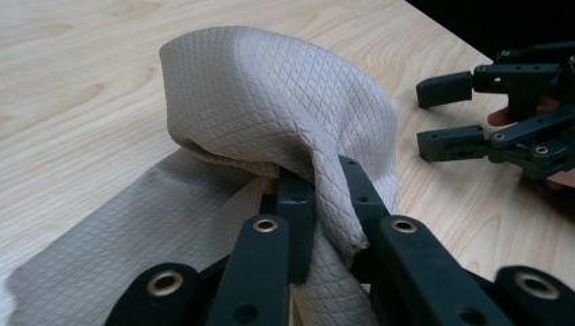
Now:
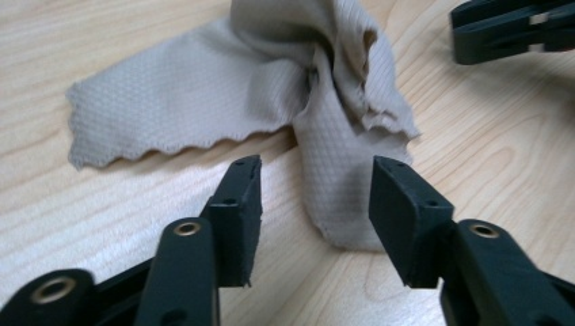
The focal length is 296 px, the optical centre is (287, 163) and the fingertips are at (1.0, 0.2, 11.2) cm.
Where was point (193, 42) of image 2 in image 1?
[161, 180]
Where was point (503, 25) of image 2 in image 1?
[462, 137]
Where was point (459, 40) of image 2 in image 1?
[424, 143]
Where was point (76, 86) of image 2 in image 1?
[20, 273]
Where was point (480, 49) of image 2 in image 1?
[443, 153]
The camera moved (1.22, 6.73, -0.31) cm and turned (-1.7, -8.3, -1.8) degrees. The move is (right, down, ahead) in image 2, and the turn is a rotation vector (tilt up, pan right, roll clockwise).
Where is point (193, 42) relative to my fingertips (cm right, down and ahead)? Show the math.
In image 1: (161, 180)
Lens distortion: small
Corrected for the turn = (161, 180) rotated by (1.7, 8.3, 1.8) degrees = (209, 167)
Shift in y = 167 − 42 = 125 px
Pixels from centre = 167 − 163 = 4 px
Depth = (focal length × move down − pixels from centre × move ahead) ÷ shift = (296 × 6.73 − 4 × (-0.31)) ÷ 125 = (1992.08 − (-1.24)) ÷ 125 = 1993.32 ÷ 125 = 15.9 cm
Right of the camera = (x − centre x) × depth ÷ focal length = (193 − 287) × 15.9 ÷ 296 = -5.0 cm
Down from the camera = (y − centre y) × depth ÷ focal length = (42 − 163) × 15.9 ÷ 296 = -6.5 cm
From the fingertips = (right, down, depth) − fingertips = (-5.0, -6.5, 15.9) − (1.0, 0.2, 11.2) = (-6.0, -6.7, 4.7) cm
If I closed now, would that point be between the fingertips? no
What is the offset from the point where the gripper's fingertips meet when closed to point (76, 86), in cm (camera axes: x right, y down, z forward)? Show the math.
In image 1: (20, 273)
Lens distortion: small
Corrected for the turn = (20, 273) rotated by (1.7, 8.3, 1.8) degrees = (89, 245)
Shift in y = 245 − 86 = 159 px
Pixels from centre = 245 − 163 = 82 px
Depth = (focal length × move down − pixels from centre × move ahead) ÷ shift = (296 × 6.73 − 82 × (-0.31)) ÷ 159 = (1992.08 − (-25.42)) ÷ 159 = 2017.5 ÷ 159 = 12.7 cm
Right of the camera ≈ -9.2 cm
Down from the camera ≈ -3.4 cm
From the fingertips = (right, down, depth) − fingertips = (-9.2, -3.4, 12.7) − (1.0, 0.2, 11.2) = (-10.2, -3.6, 1.5) cm
If I closed now, would that point be between the fingertips? no
